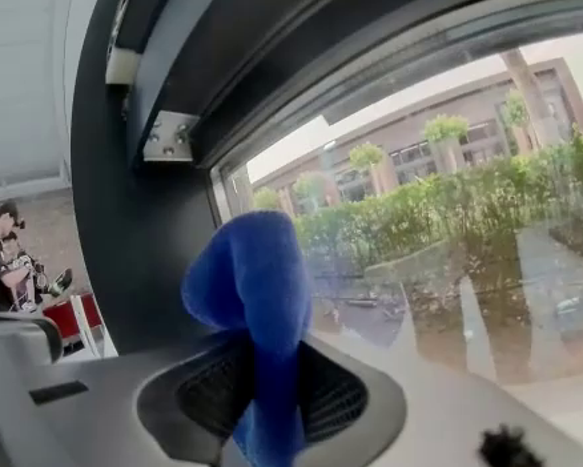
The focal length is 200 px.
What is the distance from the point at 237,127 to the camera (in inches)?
4.94

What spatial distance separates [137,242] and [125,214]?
2.3cm

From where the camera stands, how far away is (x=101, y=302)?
10.1 centimetres

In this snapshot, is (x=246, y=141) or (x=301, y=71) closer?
(x=301, y=71)

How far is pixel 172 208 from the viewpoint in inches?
5.86

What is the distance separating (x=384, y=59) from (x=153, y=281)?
8.13 inches

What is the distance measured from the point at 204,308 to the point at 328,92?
145 mm

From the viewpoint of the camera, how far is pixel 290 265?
0.10 metres

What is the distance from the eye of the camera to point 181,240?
15.2 centimetres

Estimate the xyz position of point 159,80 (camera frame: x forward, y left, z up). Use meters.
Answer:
(0.067, 0.060, 0.071)

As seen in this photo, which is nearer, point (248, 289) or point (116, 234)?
point (248, 289)

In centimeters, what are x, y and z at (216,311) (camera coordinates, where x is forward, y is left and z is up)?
(10.2, 4.1, -4.4)

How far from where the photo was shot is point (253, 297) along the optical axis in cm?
9.1

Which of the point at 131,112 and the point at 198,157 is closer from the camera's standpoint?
the point at 131,112

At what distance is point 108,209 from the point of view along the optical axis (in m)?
0.11

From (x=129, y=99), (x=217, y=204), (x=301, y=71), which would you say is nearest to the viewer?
(x=301, y=71)

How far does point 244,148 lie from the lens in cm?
15.0

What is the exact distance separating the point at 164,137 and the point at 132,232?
0.270 ft

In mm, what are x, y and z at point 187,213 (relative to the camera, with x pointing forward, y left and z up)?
(158, 89, 17)

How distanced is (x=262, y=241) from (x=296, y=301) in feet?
0.11

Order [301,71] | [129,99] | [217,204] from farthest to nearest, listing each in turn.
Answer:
[217,204] > [129,99] > [301,71]

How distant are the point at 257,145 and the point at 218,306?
0.12 meters

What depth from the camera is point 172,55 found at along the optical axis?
0.06 m
